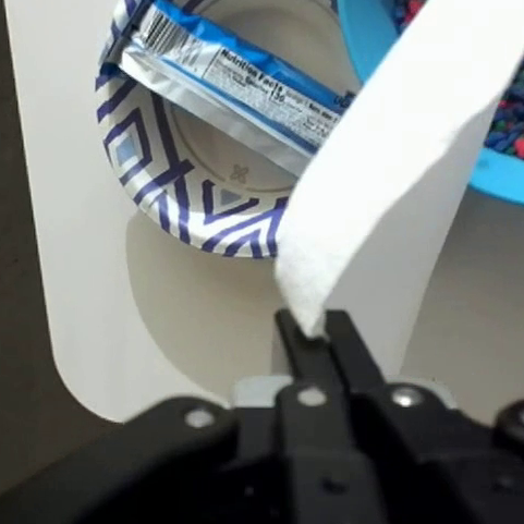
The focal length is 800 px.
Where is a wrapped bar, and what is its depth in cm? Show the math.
Pixel: (236, 80)
Edge pixels: (205, 121), (248, 42)
Size in the image = sqrt((248 - 205)^2 + (121 - 42)^2) = 90 px
Actual size: about 3.9 cm
Distance = focal length * actual size / size in the image = 800 * 3.9 / 90 = 34.7 cm
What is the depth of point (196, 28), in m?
0.356
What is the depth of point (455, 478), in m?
0.099
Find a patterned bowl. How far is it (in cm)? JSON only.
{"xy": [169, 173], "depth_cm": 39.6}
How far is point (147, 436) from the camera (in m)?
0.115
